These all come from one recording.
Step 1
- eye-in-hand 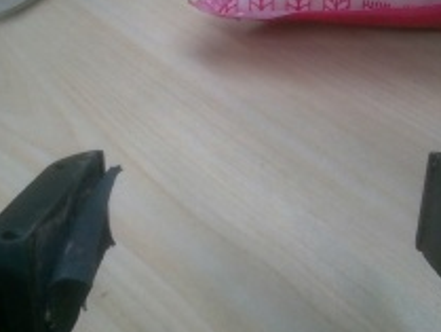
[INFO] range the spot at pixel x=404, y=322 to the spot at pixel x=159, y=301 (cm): 7
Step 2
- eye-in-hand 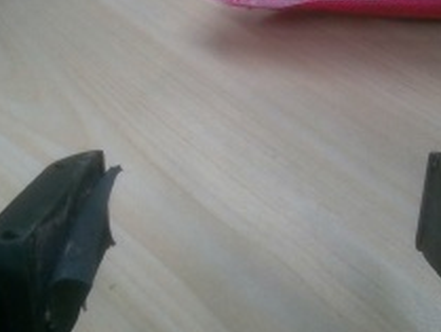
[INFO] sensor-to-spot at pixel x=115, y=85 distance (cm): 16
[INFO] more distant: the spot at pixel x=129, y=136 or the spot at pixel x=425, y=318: spot at pixel x=129, y=136
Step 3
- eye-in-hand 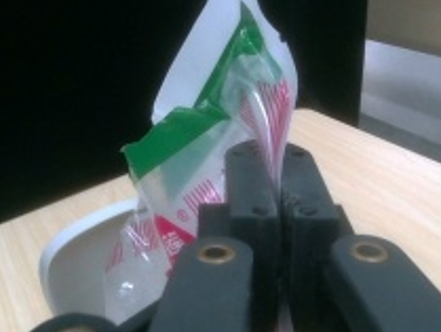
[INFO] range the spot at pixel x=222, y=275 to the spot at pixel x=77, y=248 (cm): 17
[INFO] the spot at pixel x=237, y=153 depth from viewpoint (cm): 11
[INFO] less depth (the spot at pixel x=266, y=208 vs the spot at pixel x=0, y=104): spot at pixel x=266, y=208
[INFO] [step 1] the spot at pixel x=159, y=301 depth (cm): 13
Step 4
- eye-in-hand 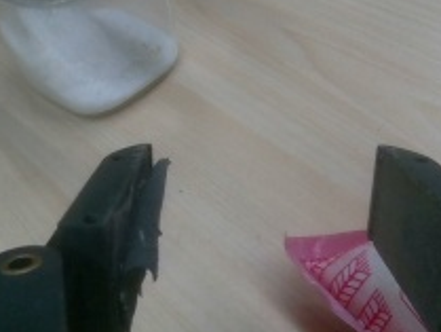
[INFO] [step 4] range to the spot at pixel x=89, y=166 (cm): 21
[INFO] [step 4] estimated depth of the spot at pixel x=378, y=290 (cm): 14
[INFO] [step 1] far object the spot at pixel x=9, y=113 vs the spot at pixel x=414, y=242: spot at pixel x=9, y=113
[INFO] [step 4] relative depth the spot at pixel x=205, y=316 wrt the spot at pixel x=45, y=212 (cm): -3
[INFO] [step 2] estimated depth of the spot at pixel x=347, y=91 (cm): 15
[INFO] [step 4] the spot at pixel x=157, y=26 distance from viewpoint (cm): 21
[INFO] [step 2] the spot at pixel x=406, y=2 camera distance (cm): 14
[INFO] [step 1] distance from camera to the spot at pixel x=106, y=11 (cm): 19
